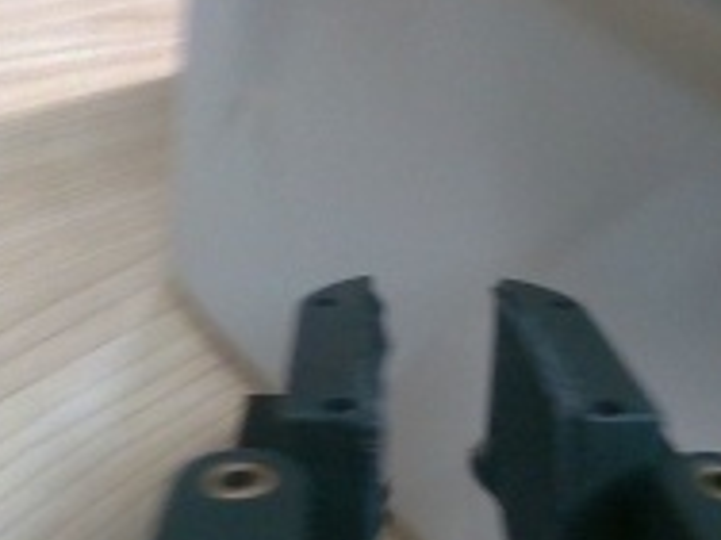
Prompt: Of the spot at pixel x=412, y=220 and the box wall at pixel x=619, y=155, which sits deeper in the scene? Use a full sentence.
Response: Ranking the spot at pixel x=412, y=220 and the box wall at pixel x=619, y=155 by depth, the farther comes out as the spot at pixel x=412, y=220.

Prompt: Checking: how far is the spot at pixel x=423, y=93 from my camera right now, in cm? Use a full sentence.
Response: From where the picture was taken, the spot at pixel x=423, y=93 is about 11.1 cm away.

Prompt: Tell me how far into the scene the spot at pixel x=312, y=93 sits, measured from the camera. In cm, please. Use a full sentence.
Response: The camera is separated from the spot at pixel x=312, y=93 by 13.6 cm.

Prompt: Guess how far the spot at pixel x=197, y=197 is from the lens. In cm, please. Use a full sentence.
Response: The z-distance from the camera to the spot at pixel x=197, y=197 is 17.7 cm.

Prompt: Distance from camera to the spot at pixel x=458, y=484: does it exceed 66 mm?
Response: Yes

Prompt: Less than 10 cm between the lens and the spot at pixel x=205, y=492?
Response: Yes

